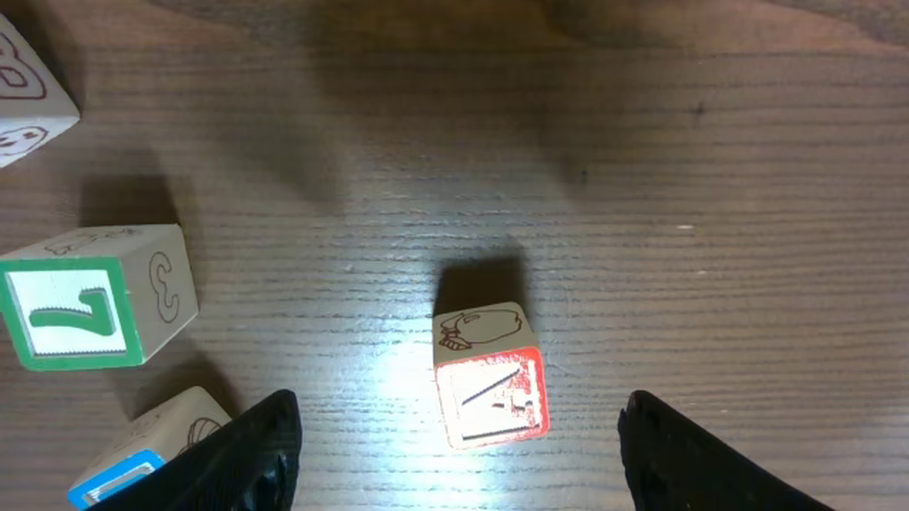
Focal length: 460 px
To get the tool pointing straight at the wooden block at x=172, y=427, which way do I go and by how much?
[1] right by 8.3 cm and up by 3.2 cm [2] right by 8.3 cm and down by 3.2 cm [3] left by 8.3 cm and up by 3.2 cm [4] left by 8.3 cm and down by 3.2 cm
4

I need the approach-axis distance from the fingertips to the wooden block at x=172, y=427.
[1] 2.7 cm [2] 5.0 cm
1

